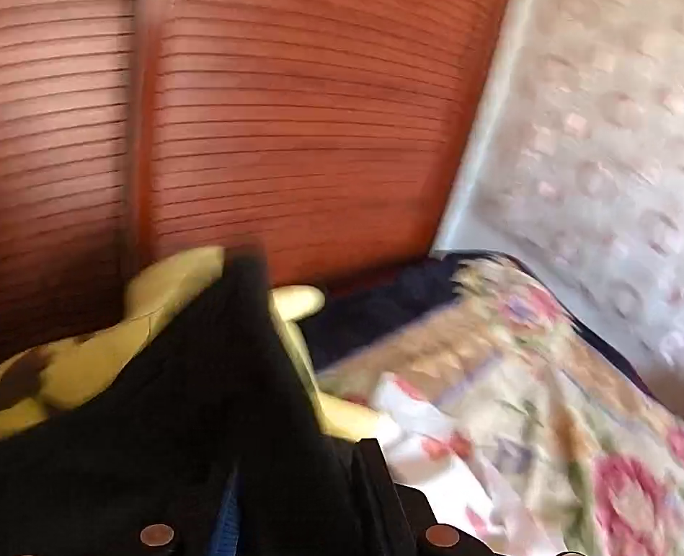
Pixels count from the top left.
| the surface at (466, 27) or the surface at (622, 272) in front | The surface at (466, 27) |
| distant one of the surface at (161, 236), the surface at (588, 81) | The surface at (588, 81) |
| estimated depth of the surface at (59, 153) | 0.523 m |
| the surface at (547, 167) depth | 1.381 m |
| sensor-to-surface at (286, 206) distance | 0.845 m |
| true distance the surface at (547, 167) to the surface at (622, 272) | 0.422 m |
